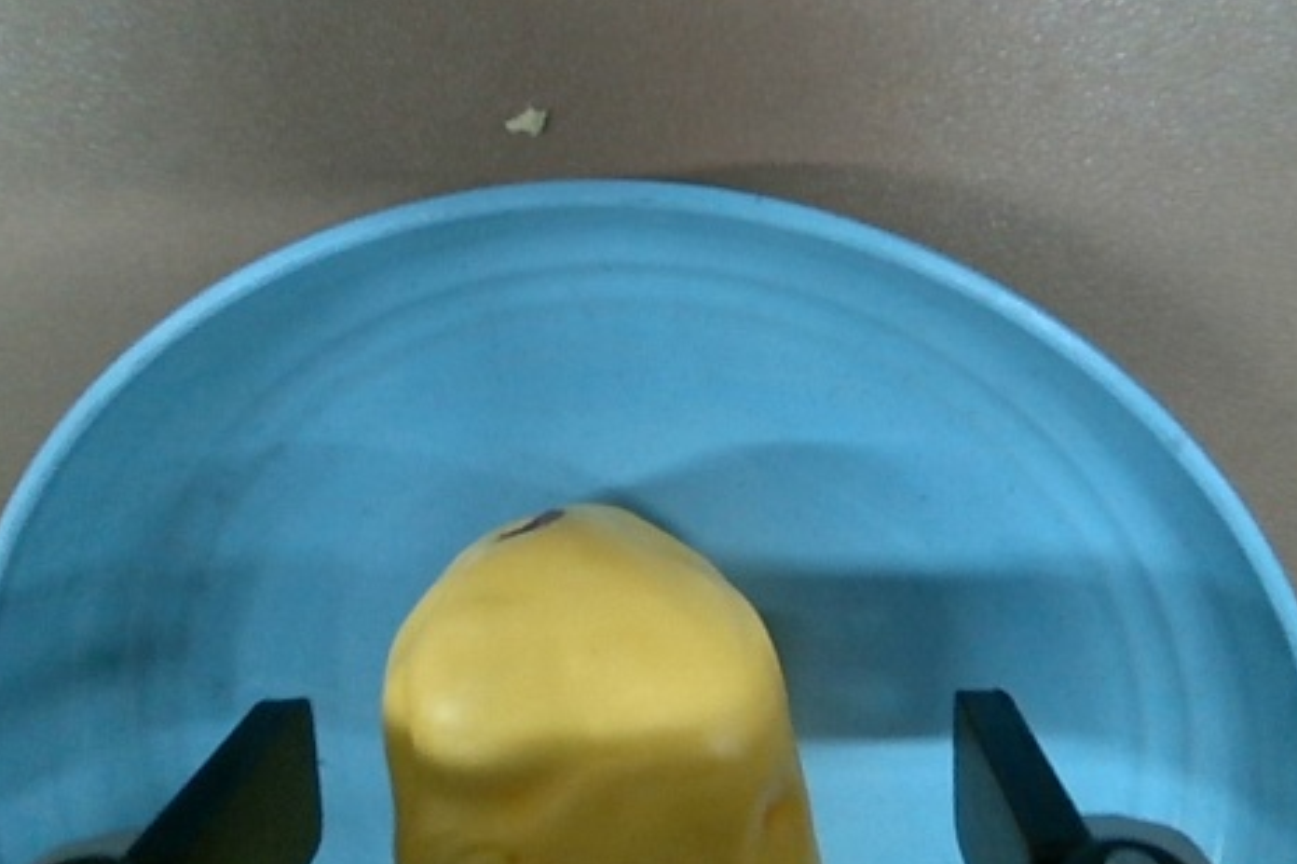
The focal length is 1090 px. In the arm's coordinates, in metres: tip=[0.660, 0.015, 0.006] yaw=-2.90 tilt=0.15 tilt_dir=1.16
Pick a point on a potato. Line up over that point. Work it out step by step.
Potato: at (596, 753)
Where the gripper would land: (637, 717)
Offset right in the image: about -0.001 m
Offset up in the image: about 0.013 m, after correcting for the viewing angle (in raw pixels, the point is below the landing spot)
Image right, in the arm's axes = (cos(yaw), sin(yaw)) = (cos(-2.90), sin(-2.90)) = (-0.971, -0.239)
Image up, in the arm's axes = (-sin(yaw), cos(yaw)) = (0.239, -0.971)
Move = offset right * image right + offset up * image up = -0.001 * (-0.971, -0.239) + 0.013 * (0.239, -0.971) = (0.004, -0.012) m
Target = tip + move = (0.660, 0.015) + (0.004, -0.012) = (0.664, 0.003) m
Distance to move = sqrt(0.004^2 + (-0.012)^2) = 0.013 m
Lined up before the move (within 0.02 m)? 0.013 < 0.02, so yes
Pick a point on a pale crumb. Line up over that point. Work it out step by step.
Pale crumb: at (526, 121)
Where the gripper would land: (637, 717)
Offset right in the image: about -0.015 m
Offset up in the image: about 0.088 m
Image right, in the arm's axes = (cos(yaw), sin(yaw)) = (cos(-2.90), sin(-2.90)) = (-0.971, -0.239)
Image up, in the arm's axes = (-sin(yaw), cos(yaw)) = (0.239, -0.971)
Move = offset right * image right + offset up * image up = -0.015 * (-0.971, -0.239) + 0.088 * (0.239, -0.971) = (0.036, -0.082) m
Target = tip + move = (0.660, 0.015) + (0.036, -0.082) = (0.696, -0.067) m
Distance to move = sqrt(0.036^2 + (-0.082)^2) = 0.090 m
Lined up before the move (within 0.02 m)? 0.090 >= 0.02, so no
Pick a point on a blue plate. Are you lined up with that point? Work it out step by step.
Blue plate: at (979, 406)
Where the gripper would land: (637, 717)
Offset right in the image: about 0.049 m
Offset up in the image: about 0.049 m
Image right, in the arm's axes = (cos(yaw), sin(yaw)) = (cos(-2.90), sin(-2.90)) = (-0.971, -0.239)
Image up, in the arm's axes = (-sin(yaw), cos(yaw)) = (0.239, -0.971)
Move = offset right * image right + offset up * image up = 0.049 * (-0.971, -0.239) + 0.049 * (0.239, -0.971) = (-0.036, -0.059) m
Target = tip + move = (0.660, 0.015) + (-0.036, -0.059) = (0.624, -0.044) m
Distance to move = sqrt((-0.036)^2 + (-0.059)^2) = 0.069 m
Lined up (within 0.02 m)? 0.069 >= 0.02, so no
